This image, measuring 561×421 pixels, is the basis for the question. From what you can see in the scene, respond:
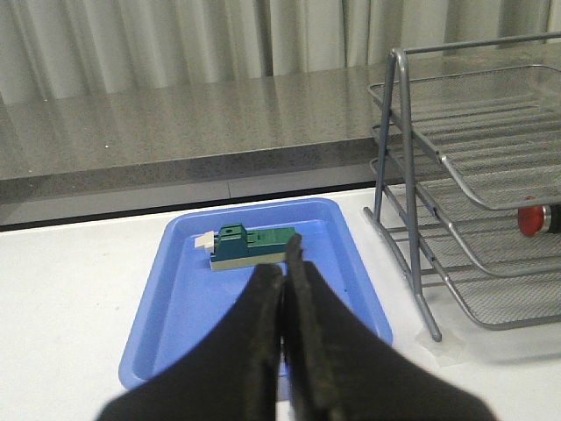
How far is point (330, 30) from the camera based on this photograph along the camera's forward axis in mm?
1236

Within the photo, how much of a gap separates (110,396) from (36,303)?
216 millimetres

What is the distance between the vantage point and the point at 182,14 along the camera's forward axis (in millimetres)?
1235

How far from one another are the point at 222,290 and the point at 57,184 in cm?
37.2

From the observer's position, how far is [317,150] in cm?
71.8

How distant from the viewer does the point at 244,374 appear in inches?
2.64

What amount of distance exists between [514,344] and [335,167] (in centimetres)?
38.9

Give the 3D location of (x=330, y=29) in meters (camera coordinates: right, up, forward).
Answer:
(0.142, 0.462, 1.235)

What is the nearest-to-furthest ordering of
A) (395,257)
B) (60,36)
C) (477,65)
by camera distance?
(395,257) → (477,65) → (60,36)

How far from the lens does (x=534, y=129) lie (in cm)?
50.3

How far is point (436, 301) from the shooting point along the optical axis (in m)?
0.490

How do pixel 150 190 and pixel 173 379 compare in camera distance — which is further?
pixel 150 190

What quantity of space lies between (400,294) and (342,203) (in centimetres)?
23.4

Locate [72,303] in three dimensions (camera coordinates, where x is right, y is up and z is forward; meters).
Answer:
(-0.268, -0.143, 0.555)

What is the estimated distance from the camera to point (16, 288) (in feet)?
1.954

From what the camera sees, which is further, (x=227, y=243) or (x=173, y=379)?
(x=227, y=243)

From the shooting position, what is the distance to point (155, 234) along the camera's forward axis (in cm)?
68.5
